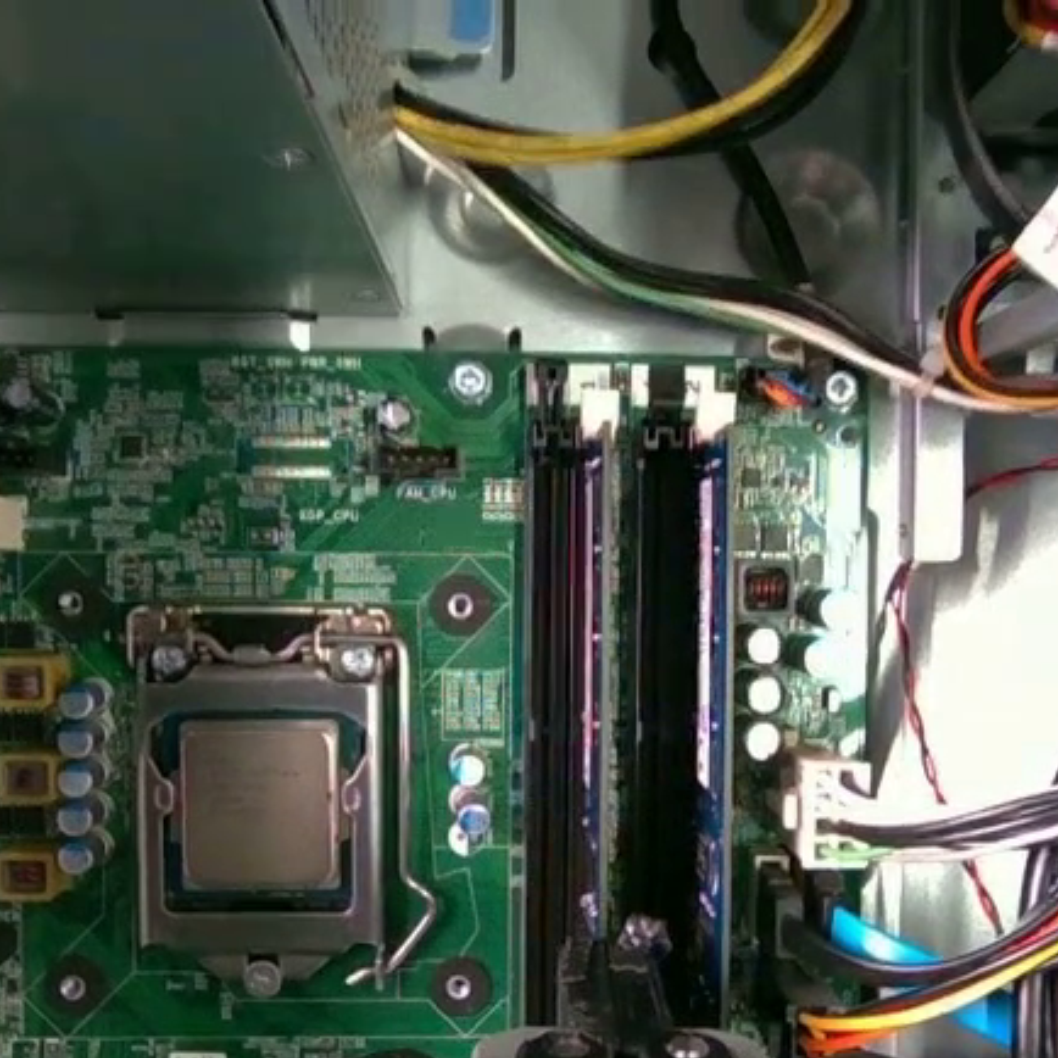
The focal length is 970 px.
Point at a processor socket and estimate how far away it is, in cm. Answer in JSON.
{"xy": [257, 808], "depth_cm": 18.2}
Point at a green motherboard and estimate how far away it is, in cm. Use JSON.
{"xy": [264, 488], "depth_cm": 18.7}
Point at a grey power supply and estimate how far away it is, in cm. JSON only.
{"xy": [69, 147], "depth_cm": 11.8}
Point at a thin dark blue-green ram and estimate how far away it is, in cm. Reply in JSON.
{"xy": [705, 708], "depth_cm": 17.3}
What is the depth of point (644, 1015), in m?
0.119
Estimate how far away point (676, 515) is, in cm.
18.2
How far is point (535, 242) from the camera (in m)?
0.180
